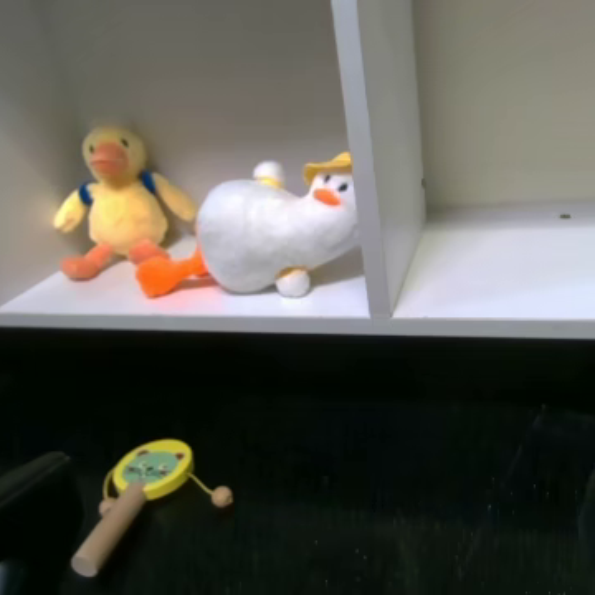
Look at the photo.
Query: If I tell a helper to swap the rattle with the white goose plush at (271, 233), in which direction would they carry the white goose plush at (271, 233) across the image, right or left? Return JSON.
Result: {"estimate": "left"}
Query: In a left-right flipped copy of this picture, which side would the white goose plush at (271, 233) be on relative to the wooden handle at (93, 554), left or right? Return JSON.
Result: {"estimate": "left"}
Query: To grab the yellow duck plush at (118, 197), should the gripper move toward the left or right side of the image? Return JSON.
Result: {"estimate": "left"}
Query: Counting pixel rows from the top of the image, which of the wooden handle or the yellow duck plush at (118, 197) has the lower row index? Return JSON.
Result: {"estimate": "the yellow duck plush"}
